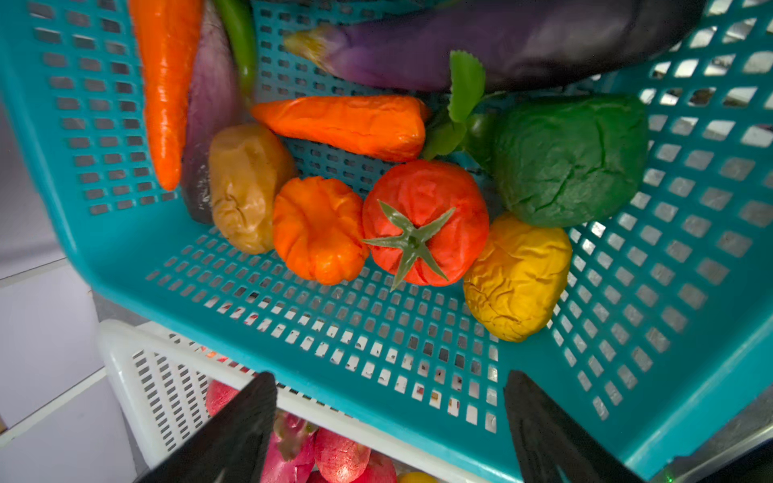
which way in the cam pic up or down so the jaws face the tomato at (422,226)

up

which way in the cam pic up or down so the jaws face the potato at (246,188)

up

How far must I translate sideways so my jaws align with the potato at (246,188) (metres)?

0.093 m left

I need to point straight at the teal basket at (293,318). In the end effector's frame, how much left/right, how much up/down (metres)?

0.064 m left / 0.043 m down

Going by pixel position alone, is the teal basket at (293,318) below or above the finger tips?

above

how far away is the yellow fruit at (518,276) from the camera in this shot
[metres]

roughly 0.146 m

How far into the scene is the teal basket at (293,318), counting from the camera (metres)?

roughly 0.183 m

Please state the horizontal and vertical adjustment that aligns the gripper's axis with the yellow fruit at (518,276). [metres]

0.071 m right / 0.002 m up

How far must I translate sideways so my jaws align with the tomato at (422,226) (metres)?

0.019 m right

